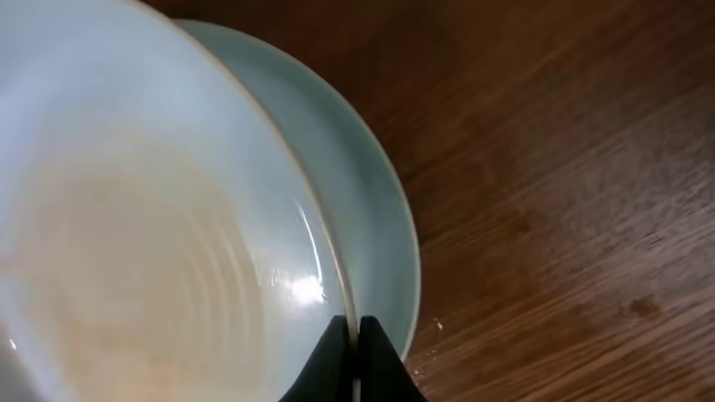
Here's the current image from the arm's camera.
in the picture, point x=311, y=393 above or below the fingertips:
below
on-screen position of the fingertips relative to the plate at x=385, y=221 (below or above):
below
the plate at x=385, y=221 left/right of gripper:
right
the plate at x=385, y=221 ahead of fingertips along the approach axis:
2.4 inches
